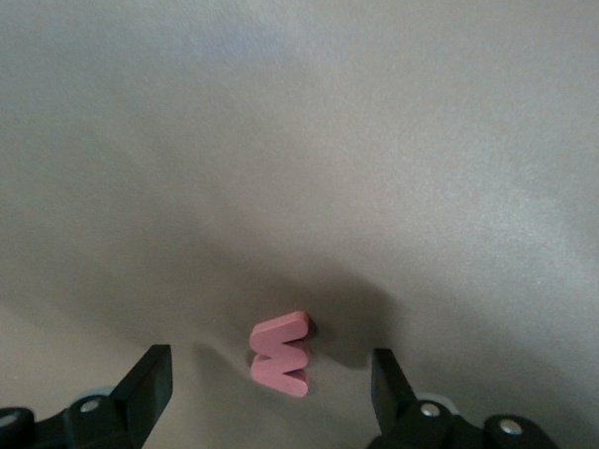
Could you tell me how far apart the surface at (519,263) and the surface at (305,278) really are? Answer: roughly 84 mm
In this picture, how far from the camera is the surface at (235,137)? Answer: roughly 147 mm
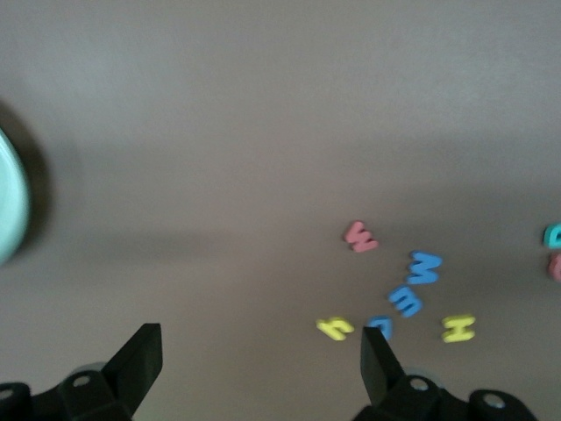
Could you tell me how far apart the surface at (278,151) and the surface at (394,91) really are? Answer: roughly 126 mm
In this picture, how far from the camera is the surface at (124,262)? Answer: roughly 373 mm
